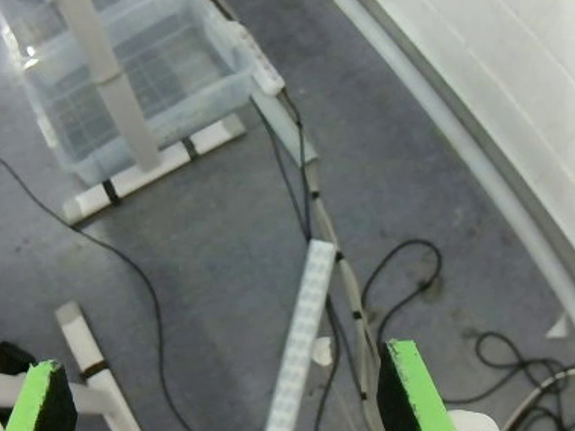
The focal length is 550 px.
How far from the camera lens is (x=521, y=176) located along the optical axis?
1273 mm

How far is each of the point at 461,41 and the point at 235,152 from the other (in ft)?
2.033

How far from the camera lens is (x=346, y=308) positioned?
1240 millimetres

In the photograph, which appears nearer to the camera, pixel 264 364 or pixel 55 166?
pixel 264 364

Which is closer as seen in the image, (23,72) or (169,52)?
(23,72)

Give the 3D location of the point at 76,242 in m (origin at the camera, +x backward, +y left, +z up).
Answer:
(-1.297, 0.520, -0.065)

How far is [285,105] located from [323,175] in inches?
8.37

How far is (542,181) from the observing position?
1.212 m

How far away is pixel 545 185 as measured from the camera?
1213 mm

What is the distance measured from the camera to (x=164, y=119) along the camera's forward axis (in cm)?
126.2

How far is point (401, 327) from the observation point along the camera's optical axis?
1.228 meters

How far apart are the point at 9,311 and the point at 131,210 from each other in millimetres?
402

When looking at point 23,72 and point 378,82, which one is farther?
point 378,82

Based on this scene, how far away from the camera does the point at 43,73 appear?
1.338 metres

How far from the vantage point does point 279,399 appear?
116.3cm

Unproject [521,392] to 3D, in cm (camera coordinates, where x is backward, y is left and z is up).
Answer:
(-117.1, -55.1, -40.8)

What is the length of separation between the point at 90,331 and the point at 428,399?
1234mm

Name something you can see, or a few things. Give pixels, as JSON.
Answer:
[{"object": "plastic crate", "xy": [132, 90]}]
